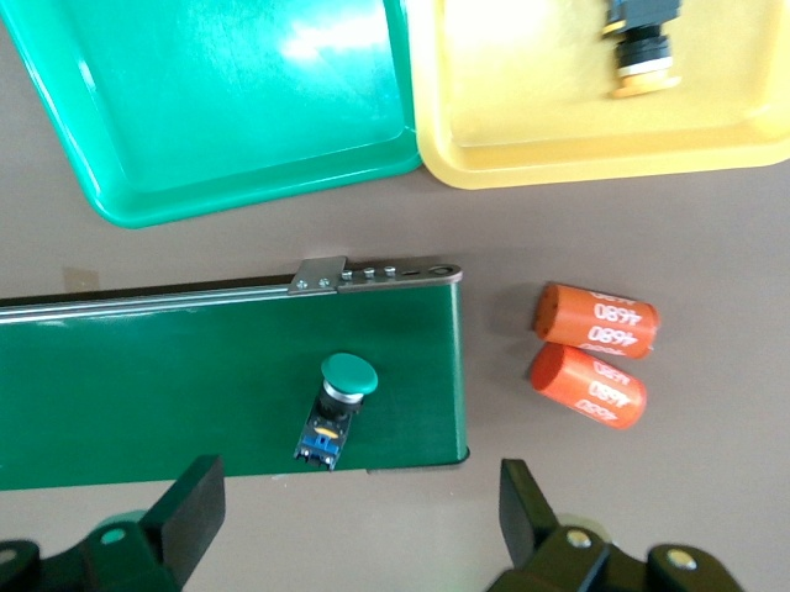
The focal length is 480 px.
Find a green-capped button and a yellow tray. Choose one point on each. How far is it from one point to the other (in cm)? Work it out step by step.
Green-capped button: at (349, 375), depth ~ 33.0 cm
Yellow tray: at (516, 77), depth ~ 32.1 cm
Offset in the image plane ~ 23.2 cm
Depth offset = 33.0 - 32.1 = 0.9 cm
Distance = sqrt(offset in the image plane**2 + depth offset**2) = sqrt(23.2**2 + 0.9**2) = 23.2 cm
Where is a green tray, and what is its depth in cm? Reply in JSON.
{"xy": [193, 107], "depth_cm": 33.4}
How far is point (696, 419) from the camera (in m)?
0.432
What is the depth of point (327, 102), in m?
0.331
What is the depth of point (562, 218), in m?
0.361
